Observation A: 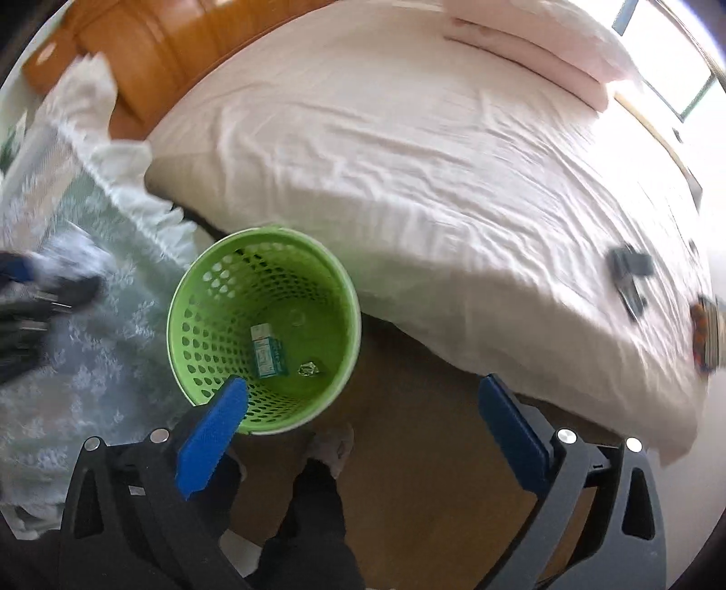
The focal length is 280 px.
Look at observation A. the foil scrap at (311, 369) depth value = 52 cm
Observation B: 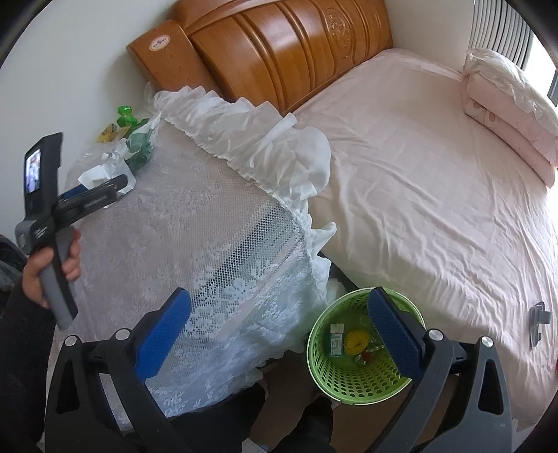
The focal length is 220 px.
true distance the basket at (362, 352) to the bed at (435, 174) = 59 cm
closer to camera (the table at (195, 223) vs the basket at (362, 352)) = the table
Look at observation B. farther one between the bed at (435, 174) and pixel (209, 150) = the bed at (435, 174)
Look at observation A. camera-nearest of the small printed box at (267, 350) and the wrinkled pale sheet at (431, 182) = the wrinkled pale sheet
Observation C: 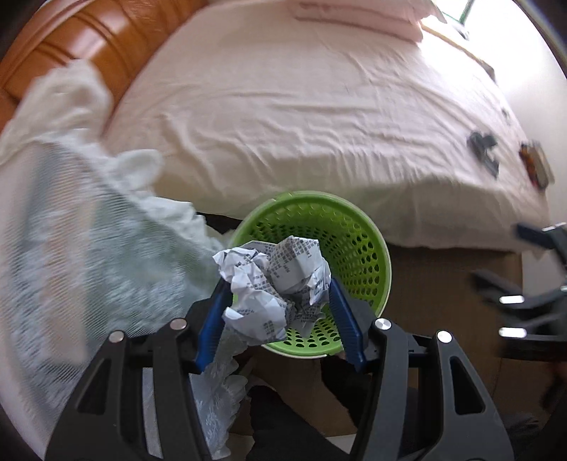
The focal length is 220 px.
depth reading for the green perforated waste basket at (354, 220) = 36 cm
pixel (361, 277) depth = 41 cm
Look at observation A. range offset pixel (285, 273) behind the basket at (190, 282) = 12 cm
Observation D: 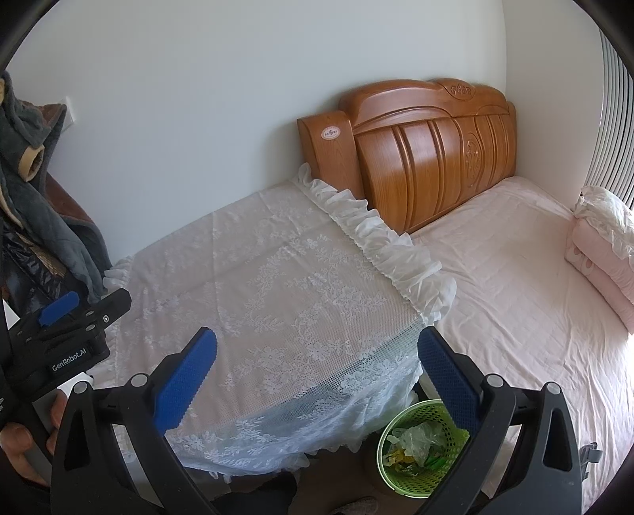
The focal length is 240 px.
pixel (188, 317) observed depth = 42 cm
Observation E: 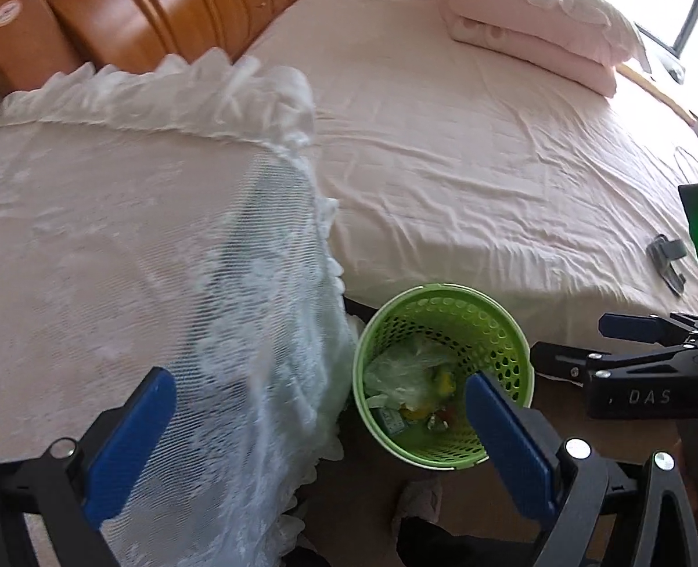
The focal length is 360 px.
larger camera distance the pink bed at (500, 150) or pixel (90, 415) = the pink bed at (500, 150)
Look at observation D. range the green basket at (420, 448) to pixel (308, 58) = 119 cm
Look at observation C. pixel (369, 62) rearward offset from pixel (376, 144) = 10 cm
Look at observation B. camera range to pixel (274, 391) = 79 cm
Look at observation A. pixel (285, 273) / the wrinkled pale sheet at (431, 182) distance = 28 cm
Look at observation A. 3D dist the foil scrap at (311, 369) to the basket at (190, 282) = 28 cm
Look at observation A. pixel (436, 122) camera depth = 46 cm
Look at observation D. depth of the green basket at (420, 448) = 50 cm
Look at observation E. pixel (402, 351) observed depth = 66 cm
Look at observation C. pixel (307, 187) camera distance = 41 cm
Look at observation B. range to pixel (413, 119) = 61 cm
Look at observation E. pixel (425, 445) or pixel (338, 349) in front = pixel (338, 349)
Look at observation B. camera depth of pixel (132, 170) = 28 cm
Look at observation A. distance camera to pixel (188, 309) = 35 cm
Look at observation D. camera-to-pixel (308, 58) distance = 54 cm
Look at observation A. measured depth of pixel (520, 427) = 7 cm
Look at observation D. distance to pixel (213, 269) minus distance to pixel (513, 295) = -15 cm
